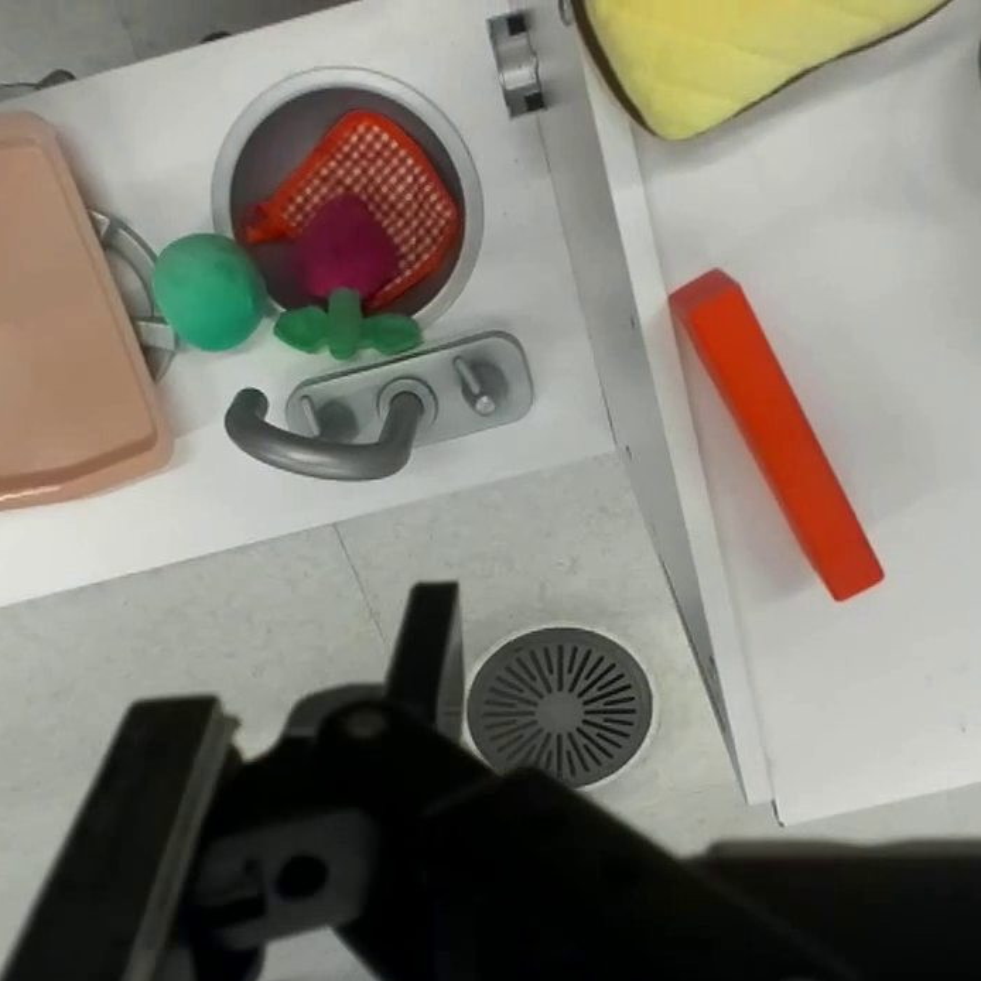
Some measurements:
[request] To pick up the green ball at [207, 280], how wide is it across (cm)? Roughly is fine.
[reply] ~6 cm
